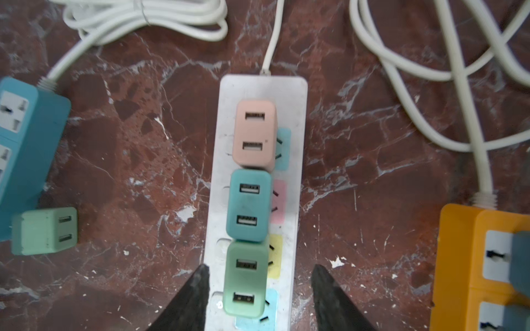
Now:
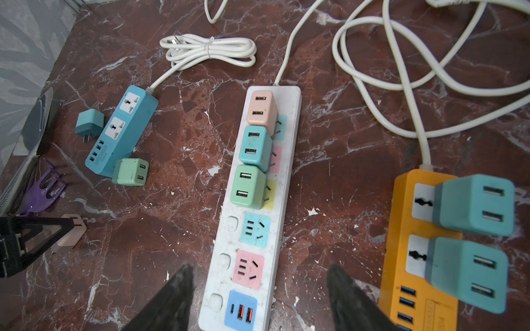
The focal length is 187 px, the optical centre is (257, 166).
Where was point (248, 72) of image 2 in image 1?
[218, 49]
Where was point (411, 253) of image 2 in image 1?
[482, 325]
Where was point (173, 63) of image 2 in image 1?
[82, 32]
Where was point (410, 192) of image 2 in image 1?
[479, 243]
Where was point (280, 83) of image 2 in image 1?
[271, 70]
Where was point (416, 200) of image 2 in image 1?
[488, 254]
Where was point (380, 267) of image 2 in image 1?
[426, 324]
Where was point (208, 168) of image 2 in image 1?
[177, 210]
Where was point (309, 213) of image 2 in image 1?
[332, 264]
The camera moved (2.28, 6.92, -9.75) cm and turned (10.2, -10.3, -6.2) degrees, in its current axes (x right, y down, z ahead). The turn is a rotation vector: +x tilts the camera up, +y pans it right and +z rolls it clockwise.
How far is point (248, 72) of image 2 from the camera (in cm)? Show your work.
In image 1: (218, 49)
Lens distortion: small, but non-square pixels can throw off triangulation
Depth ≈ 32.3 cm
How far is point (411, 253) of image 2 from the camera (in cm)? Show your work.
In image 1: (482, 325)
Lens distortion: small, but non-square pixels can throw off triangulation
Depth ≈ 18.2 cm
